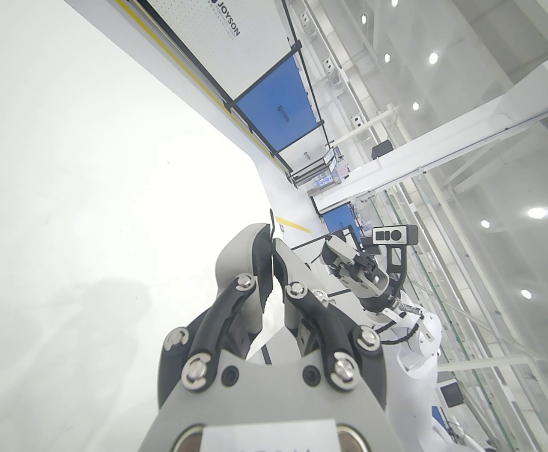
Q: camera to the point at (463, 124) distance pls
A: 2.22 m.
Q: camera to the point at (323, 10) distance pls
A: 3.74 m.
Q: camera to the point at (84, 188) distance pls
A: 0.20 m.
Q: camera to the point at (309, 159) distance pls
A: 3.33 m.
